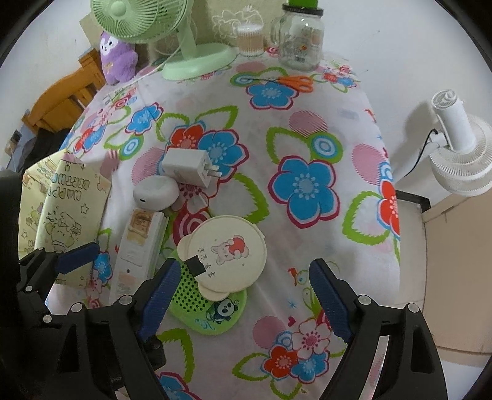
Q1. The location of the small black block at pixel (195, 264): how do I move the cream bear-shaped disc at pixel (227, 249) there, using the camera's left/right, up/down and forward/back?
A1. 2.9 cm to the left, 1.3 cm down and 0.7 cm back

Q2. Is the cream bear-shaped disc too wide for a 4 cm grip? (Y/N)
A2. Y

